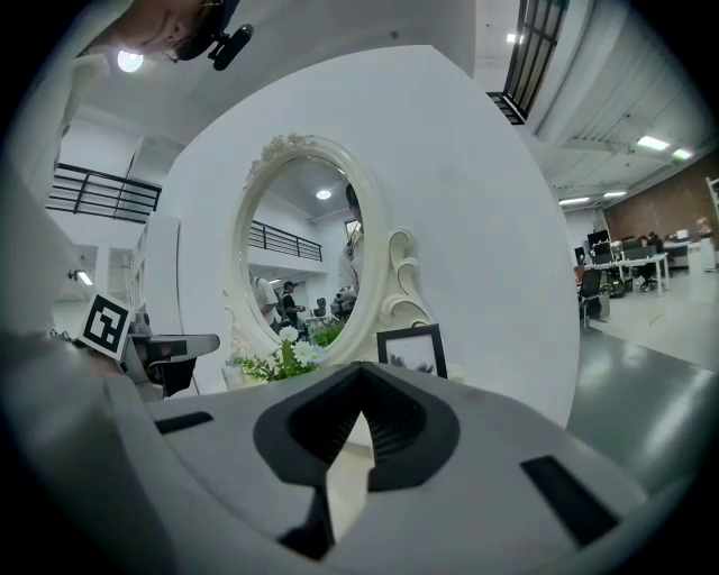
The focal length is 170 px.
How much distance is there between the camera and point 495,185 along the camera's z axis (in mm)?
285

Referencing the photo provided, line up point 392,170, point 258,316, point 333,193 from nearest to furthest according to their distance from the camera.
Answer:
point 392,170
point 333,193
point 258,316

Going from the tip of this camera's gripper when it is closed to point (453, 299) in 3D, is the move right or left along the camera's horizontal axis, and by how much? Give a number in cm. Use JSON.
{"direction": "right", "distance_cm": 18.3}

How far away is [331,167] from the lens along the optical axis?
0.413m

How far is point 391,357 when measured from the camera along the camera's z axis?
286 mm

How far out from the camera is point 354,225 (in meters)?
0.394

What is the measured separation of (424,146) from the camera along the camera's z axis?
329 mm

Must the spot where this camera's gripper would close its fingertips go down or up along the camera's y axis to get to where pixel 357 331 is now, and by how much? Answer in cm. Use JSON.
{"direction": "down", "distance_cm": 4.8}

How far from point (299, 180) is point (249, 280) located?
369 millimetres

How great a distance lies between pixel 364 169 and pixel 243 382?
694 mm

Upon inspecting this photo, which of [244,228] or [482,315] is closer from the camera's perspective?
[482,315]

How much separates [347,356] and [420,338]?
0.160 m

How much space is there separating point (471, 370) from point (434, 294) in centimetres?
17.5

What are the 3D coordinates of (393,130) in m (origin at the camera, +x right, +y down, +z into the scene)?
(0.083, -0.394, 0.351)

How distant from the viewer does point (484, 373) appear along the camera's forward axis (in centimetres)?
27.6

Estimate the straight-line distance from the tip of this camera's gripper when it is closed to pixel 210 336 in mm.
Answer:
227

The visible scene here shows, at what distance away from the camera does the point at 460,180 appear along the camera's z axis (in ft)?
1.007

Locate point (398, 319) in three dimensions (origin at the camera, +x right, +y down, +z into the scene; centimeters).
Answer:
(7.1, 7.3, 32.3)

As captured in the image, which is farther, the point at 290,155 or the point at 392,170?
the point at 290,155

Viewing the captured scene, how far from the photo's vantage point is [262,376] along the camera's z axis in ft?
0.965

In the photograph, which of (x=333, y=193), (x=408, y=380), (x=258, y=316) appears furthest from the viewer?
(x=258, y=316)

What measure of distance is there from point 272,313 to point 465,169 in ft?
2.107

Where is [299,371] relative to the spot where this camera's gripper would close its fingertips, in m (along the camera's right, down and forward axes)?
(-0.112, 0.117, 0.184)

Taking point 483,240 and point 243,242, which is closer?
point 483,240

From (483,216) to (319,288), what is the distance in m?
0.416

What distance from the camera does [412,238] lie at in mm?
322

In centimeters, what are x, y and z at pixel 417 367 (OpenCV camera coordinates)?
(9.4, 14.6, 26.4)
